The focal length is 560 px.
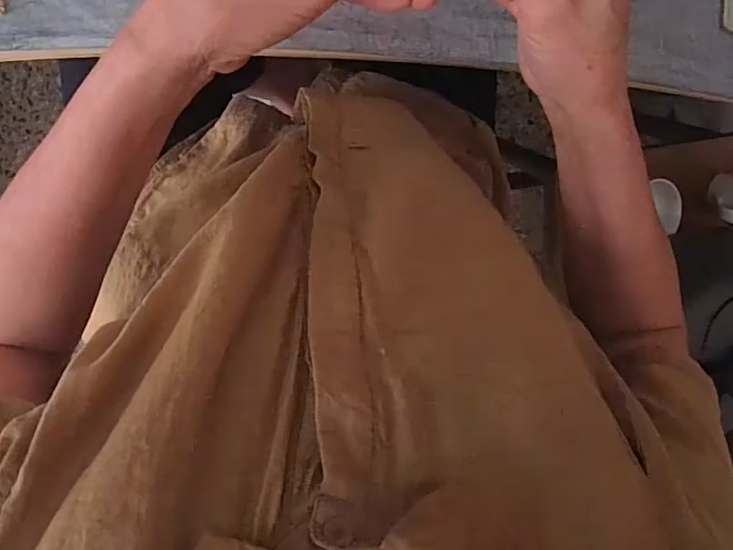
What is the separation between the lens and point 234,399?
20.4cm

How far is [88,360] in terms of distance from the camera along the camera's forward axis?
18.7cm

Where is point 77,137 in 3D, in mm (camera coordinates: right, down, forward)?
(-124, -58, 211)

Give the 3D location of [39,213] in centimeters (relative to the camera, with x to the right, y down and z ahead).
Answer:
(-15.2, -2.6, 22.5)

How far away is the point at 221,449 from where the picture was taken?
0.192 metres

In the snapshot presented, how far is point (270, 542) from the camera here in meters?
0.175

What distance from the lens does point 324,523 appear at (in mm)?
182

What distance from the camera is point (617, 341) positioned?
347 mm

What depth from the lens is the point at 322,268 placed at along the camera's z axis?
251mm

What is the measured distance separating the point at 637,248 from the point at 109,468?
0.304 metres

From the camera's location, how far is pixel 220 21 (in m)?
0.189

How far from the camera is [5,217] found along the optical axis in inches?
9.05

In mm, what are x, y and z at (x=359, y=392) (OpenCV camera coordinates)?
(-2, 44, 206)
